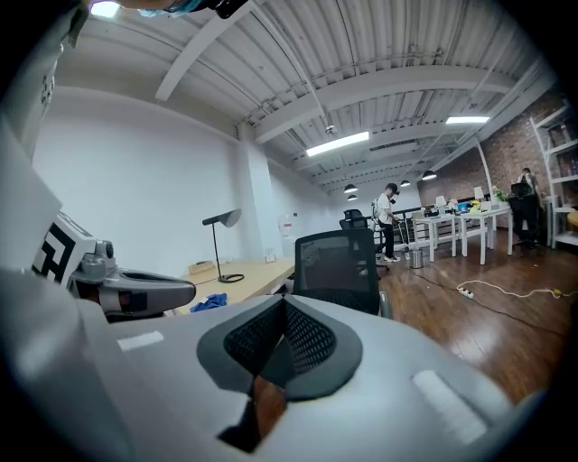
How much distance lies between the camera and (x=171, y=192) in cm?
112.6

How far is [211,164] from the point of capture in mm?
1596

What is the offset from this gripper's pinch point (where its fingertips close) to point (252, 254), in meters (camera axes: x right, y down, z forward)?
(-0.503, 0.356, 1.830)

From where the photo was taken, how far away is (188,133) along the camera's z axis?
4.208ft

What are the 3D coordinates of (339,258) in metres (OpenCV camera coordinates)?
(0.292, 0.178, 0.728)

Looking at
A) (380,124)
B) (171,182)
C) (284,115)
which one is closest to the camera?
(171,182)

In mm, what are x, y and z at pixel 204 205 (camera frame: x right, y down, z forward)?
(-983, -259, 1465)

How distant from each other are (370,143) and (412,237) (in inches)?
101.30

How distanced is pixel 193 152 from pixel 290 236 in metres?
2.100

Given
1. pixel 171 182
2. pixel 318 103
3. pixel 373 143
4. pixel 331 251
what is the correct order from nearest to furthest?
1. pixel 331 251
2. pixel 171 182
3. pixel 318 103
4. pixel 373 143

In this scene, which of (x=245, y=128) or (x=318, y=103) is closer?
(x=318, y=103)

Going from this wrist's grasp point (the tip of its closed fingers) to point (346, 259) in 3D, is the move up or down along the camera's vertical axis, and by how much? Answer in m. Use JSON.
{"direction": "down", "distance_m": 0.126}

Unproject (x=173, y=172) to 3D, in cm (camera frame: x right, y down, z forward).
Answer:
(-121.5, -58.3, 115.2)

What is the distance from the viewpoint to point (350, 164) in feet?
13.927

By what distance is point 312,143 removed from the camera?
3037mm

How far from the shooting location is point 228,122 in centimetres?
176.7

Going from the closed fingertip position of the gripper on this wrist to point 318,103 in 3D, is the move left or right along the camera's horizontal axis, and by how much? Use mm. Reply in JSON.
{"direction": "right", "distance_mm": 419}

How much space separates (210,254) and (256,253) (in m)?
0.646

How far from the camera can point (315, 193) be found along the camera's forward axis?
510.8 centimetres

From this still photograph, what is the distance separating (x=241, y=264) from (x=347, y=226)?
1.645 m

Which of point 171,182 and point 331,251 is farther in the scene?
point 171,182

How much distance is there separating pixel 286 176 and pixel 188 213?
8.867 feet

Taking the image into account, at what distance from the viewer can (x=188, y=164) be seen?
1301 millimetres

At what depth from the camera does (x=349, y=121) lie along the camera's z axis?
2267mm

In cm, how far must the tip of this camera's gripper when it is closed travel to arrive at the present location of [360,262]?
68.1

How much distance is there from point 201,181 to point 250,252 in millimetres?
1161

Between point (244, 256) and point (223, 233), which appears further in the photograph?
point (244, 256)
